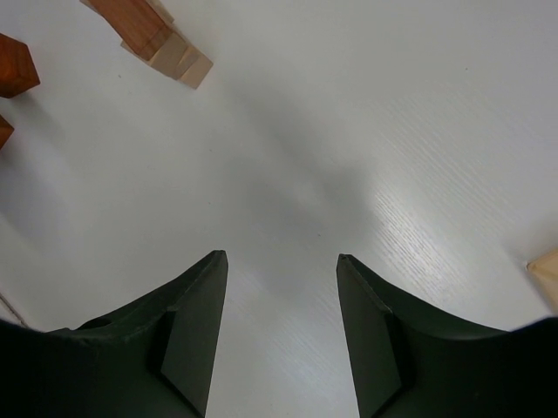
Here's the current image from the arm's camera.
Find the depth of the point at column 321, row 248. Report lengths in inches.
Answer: 12.3 inches.
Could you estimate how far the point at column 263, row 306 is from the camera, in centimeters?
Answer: 32.7 centimeters.
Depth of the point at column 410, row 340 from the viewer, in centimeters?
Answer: 6.6 centimeters.
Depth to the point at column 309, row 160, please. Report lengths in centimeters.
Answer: 30.8 centimeters.
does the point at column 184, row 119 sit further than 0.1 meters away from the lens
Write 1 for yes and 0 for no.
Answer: 1
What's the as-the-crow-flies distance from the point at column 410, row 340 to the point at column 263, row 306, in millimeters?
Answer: 273 millimeters.
